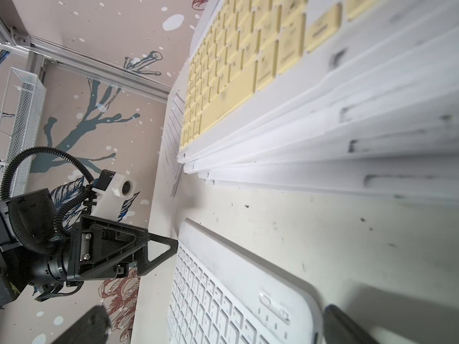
What advance is still needed to bring the fingertips level with the keypad seen at column 240, row 320? (in centimetres) A rough figure will do.
4
Relative to my gripper, is the keypad seen at column 240, row 320 on the left or the right?
right
